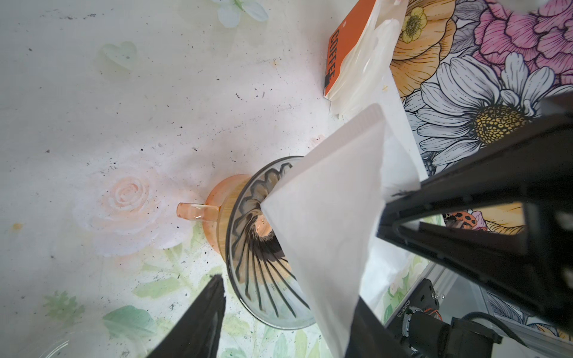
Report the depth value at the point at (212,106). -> approximately 28.3 cm
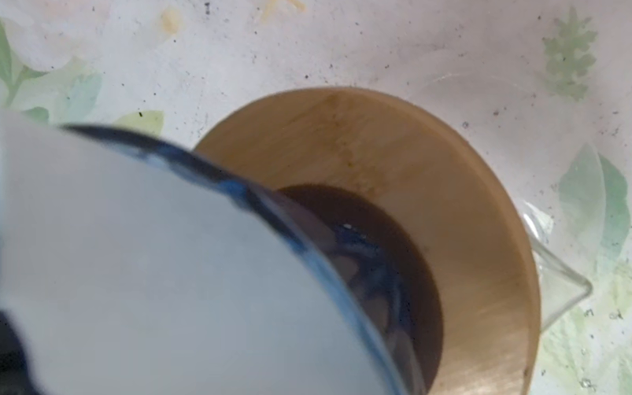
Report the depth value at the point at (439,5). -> approximately 22.1 cm
